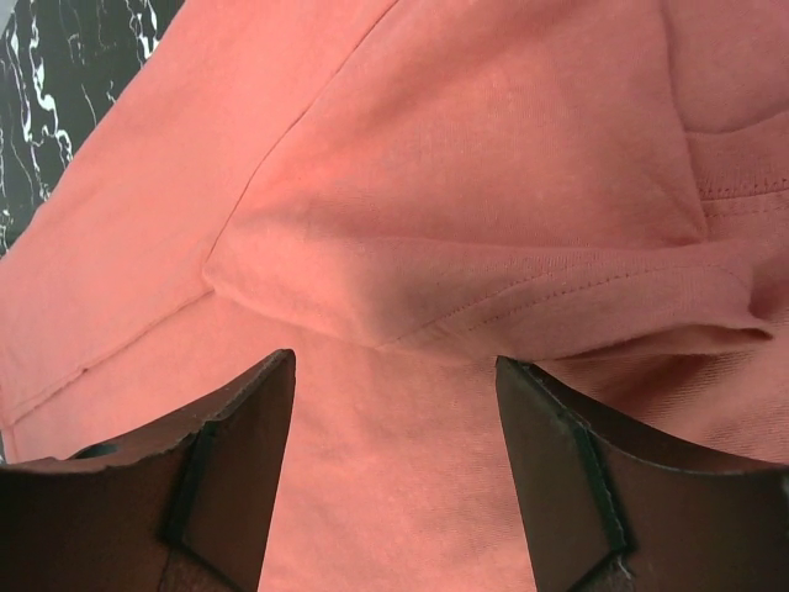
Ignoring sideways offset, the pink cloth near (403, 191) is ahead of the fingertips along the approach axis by 2.6 in.
